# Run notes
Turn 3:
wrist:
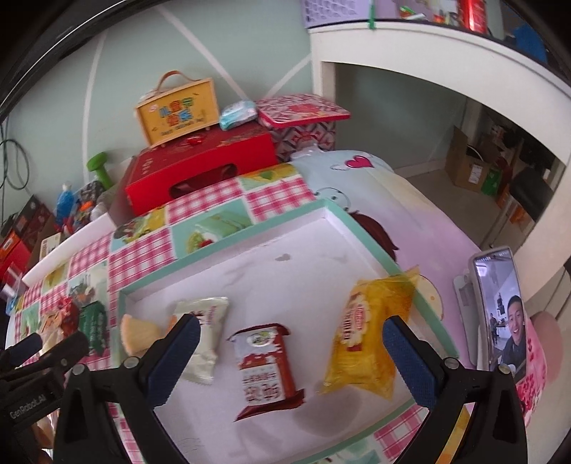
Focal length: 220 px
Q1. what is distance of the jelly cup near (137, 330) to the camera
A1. 17.8 centimeters

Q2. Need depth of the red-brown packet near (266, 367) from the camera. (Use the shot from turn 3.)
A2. 15.6 centimeters

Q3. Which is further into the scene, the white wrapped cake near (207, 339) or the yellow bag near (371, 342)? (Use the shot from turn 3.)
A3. the white wrapped cake

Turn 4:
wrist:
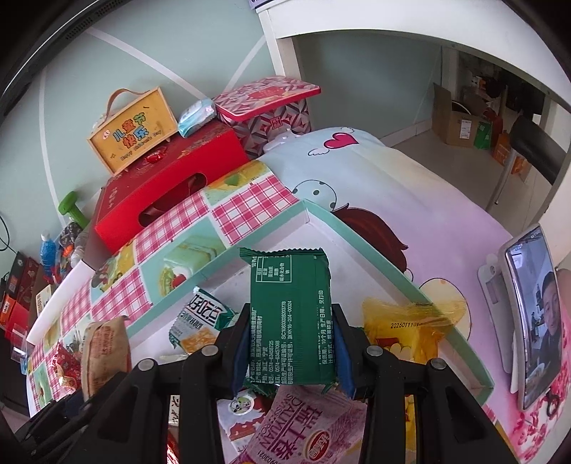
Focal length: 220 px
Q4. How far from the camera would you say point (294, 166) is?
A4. 29.1 centimeters

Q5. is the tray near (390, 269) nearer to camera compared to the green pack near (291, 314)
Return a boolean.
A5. false

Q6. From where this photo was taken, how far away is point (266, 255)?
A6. 12.2 centimeters

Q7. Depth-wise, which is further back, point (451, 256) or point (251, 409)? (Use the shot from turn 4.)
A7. point (451, 256)

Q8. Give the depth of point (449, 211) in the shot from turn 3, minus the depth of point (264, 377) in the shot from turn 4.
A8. 85.5 centimeters

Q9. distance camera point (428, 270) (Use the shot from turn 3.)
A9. 22.4 centimeters

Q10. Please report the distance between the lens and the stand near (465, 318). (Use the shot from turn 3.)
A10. 18.3 centimeters

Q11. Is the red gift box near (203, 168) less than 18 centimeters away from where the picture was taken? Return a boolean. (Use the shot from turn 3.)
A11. false

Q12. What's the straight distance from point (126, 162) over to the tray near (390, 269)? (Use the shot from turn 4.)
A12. 56.6 centimeters

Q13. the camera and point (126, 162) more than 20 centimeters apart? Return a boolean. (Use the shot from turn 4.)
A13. true

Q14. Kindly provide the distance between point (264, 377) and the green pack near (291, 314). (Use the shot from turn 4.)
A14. 3.4 centimeters

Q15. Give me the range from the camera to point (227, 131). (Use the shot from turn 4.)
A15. 35.6 centimeters

